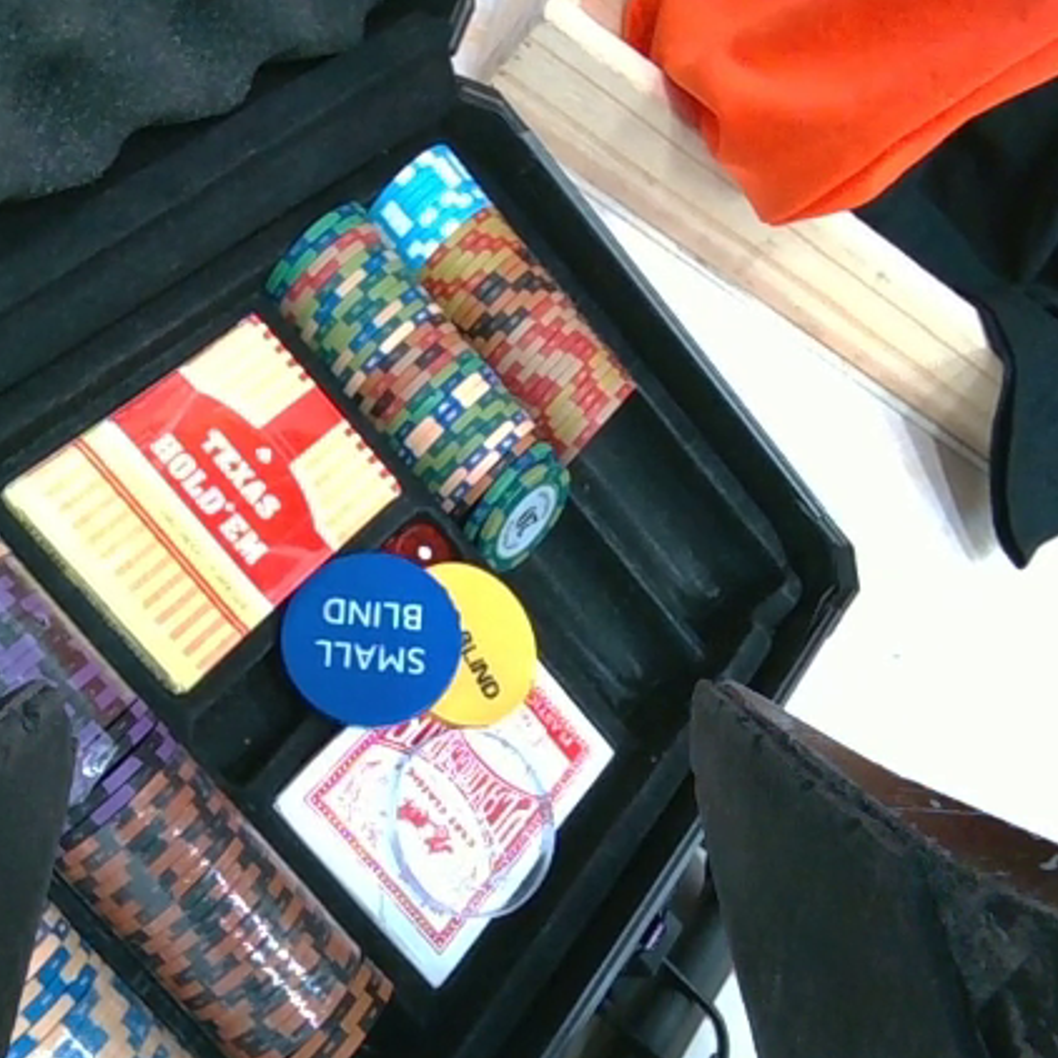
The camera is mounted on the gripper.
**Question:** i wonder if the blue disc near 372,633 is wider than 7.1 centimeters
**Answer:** No.

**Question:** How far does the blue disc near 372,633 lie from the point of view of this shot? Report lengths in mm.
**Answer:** Roughly 290 millimeters.

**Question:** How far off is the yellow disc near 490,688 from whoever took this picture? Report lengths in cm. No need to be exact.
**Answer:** Roughly 30 centimeters.

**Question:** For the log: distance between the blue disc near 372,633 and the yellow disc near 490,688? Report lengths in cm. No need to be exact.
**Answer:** Roughly 4 centimeters.

